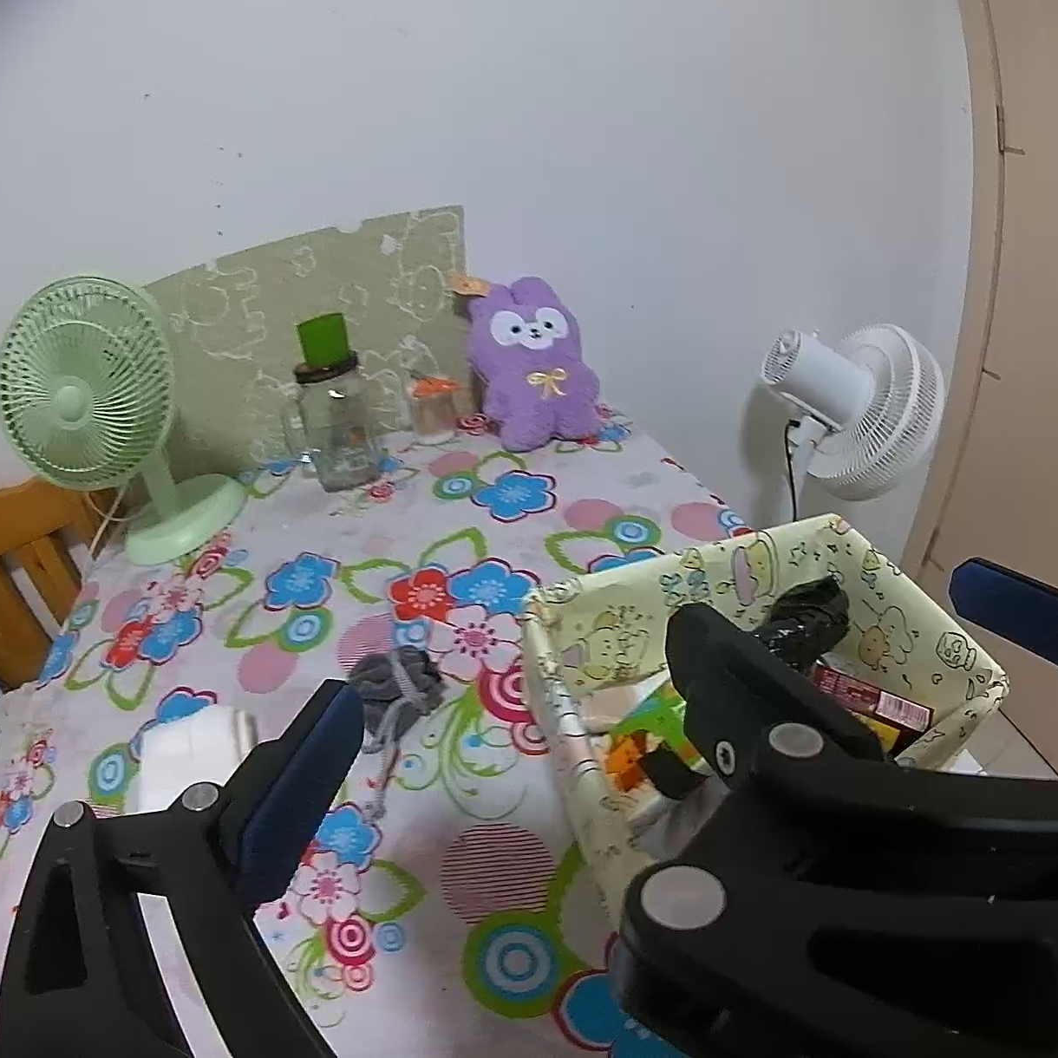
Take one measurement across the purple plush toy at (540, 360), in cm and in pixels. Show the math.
Real size ≈ 11.9 cm
Edge pixels: (483, 378), (580, 348)
Size in pixels = sqrt((580 - 483)^2 + (378 - 348)^2) = 102 px
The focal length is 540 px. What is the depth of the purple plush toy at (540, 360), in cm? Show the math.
Depth = focal length * real size / size in pixels = 540 * 11.9 / 102 = 63.0 cm
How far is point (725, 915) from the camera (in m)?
0.038
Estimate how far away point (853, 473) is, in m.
0.684
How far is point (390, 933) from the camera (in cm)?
19.6
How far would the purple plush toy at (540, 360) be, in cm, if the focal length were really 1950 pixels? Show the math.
Depth = focal length * real size / size in pixels = 1950 * 11.9 / 102 = 227.5 cm
